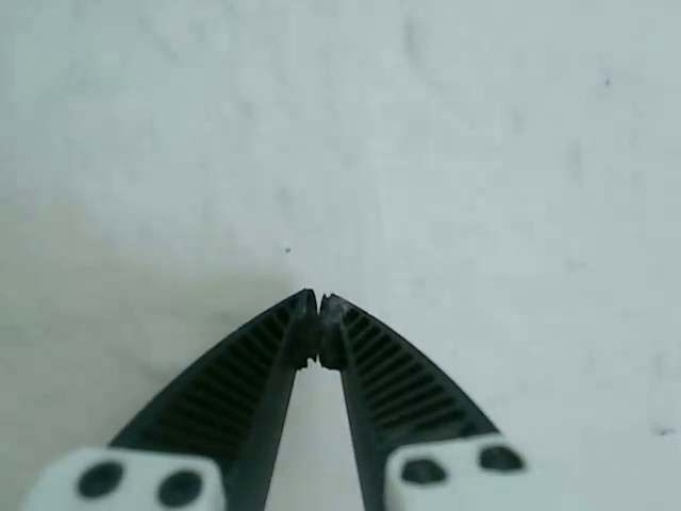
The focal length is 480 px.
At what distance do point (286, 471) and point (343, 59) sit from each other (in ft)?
0.385

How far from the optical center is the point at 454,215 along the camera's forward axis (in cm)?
14.7

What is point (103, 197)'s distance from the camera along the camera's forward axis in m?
0.125

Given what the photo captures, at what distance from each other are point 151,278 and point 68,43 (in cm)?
6.3

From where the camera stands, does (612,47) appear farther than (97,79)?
Yes

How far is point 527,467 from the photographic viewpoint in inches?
3.02

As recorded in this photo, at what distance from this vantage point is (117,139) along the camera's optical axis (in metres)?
0.126

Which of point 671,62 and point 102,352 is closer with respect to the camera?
point 102,352

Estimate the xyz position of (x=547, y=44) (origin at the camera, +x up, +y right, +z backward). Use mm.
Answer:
(64, 67, -153)

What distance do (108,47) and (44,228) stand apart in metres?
0.049

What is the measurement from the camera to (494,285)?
150 millimetres

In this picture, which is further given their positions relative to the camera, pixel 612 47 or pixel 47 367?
pixel 612 47

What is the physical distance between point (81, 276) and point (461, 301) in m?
0.107

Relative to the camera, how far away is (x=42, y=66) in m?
0.121

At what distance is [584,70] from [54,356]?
0.176 m

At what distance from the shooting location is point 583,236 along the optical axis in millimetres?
157

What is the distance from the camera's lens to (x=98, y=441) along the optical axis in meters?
0.125

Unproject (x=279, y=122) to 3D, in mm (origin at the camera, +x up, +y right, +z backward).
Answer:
(35, -15, -135)

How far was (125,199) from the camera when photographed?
126mm

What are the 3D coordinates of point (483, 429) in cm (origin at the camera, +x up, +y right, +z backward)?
(-3.2, 2.6, -8.6)
